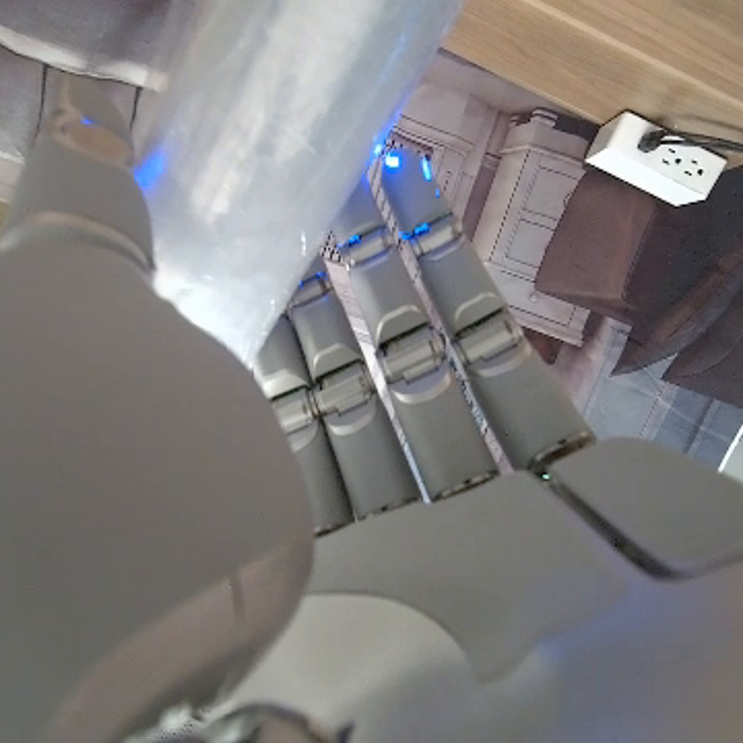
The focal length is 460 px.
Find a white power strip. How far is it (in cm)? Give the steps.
Location: (673, 172)
Endpoints: (599, 133), (710, 186)
Apparent size = √((710 - 599)² + (186 - 133)²) = 123 px
True size ≈ 14.9 cm
Depth = focal length · true size / apparent size = 460 · 14.9 / 123 = 55.7 cm
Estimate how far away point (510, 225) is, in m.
0.68
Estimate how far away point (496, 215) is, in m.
0.68
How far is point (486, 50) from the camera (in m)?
0.59
